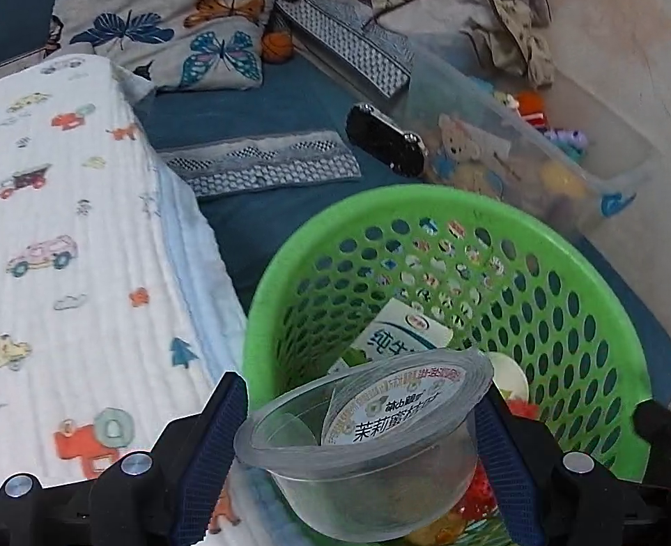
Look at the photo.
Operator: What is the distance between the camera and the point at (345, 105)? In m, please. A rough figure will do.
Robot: About 0.93 meters.
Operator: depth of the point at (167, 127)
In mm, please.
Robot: About 801 millimeters.
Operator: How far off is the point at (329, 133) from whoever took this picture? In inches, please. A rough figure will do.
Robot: About 33 inches.
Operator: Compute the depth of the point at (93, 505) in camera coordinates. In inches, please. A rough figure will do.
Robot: About 2 inches.
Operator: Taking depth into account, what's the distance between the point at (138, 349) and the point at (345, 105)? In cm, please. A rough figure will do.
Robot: About 85 centimeters.
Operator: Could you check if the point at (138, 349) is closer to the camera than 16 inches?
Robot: Yep.
